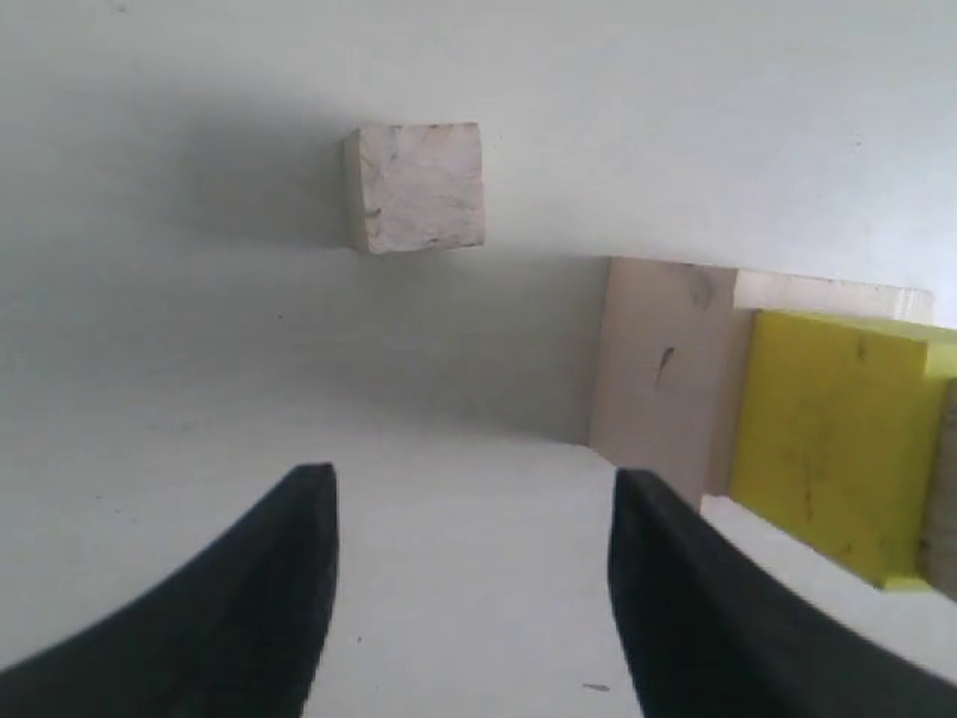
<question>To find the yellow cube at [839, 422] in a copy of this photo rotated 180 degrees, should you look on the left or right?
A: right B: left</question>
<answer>B</answer>
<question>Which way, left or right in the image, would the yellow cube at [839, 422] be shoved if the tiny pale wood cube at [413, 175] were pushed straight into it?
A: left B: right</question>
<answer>B</answer>
